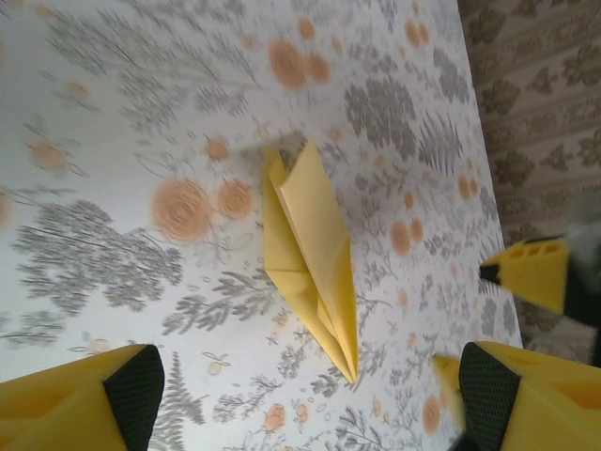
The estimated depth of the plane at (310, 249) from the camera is 27.6 cm.
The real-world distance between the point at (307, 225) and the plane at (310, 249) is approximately 1.8 cm.
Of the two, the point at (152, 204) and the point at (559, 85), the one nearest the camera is the point at (152, 204).
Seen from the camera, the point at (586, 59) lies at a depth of 60.4 cm.
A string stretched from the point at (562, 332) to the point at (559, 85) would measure 44.4 cm.
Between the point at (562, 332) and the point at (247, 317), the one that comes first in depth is the point at (247, 317).
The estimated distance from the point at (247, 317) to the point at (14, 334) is 13.2 cm.
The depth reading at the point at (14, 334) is 17.0 cm.
